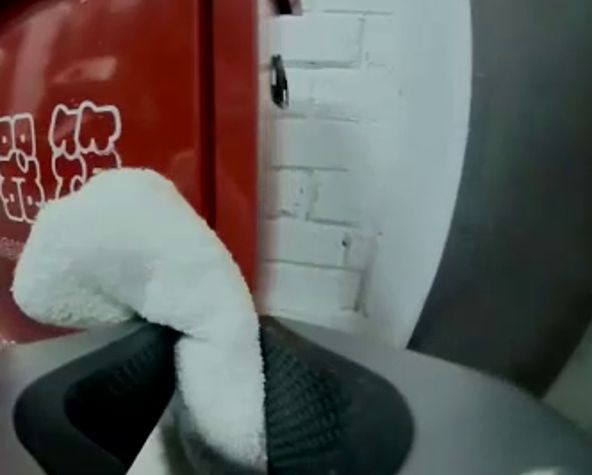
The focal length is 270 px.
the white cloth at (145, 272) camera range ... 82 mm.
the red fire extinguisher box at (118, 77) distance from lens ... 85 mm.
estimated depth of the surface at (452, 156) ... 311 mm.
